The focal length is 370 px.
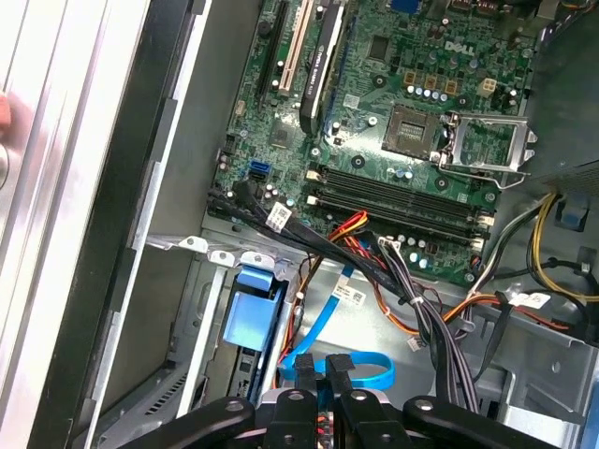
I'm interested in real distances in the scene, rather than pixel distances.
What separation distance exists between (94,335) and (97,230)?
0.05 metres

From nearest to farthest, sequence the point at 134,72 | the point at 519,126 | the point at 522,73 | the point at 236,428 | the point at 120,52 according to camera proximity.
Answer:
the point at 236,428, the point at 134,72, the point at 519,126, the point at 522,73, the point at 120,52

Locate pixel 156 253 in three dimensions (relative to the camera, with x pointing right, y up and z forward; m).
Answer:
(-0.099, -0.018, 0.261)

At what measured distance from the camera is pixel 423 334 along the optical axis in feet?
0.85

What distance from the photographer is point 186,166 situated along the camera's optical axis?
0.26 m

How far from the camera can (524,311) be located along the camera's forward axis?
0.24 m

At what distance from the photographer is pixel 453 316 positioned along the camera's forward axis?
0.985 ft

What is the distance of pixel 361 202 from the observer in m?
0.32

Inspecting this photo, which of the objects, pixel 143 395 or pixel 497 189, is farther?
pixel 497 189

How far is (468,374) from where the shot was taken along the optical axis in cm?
23.7

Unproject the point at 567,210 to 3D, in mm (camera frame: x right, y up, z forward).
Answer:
(239, 17, 325)

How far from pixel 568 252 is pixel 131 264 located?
35.3cm

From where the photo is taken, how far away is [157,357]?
310 mm

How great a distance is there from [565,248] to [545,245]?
1.8cm

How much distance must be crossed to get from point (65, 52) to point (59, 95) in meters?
0.04

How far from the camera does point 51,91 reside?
0.36 meters

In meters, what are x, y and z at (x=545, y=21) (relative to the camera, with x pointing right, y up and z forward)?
(0.208, 0.174, 0.308)

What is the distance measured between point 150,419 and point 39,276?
0.723 feet

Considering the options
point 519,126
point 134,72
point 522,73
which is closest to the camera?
point 134,72

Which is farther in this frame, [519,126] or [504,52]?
[504,52]

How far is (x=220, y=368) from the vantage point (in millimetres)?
194

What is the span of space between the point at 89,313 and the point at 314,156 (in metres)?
0.22
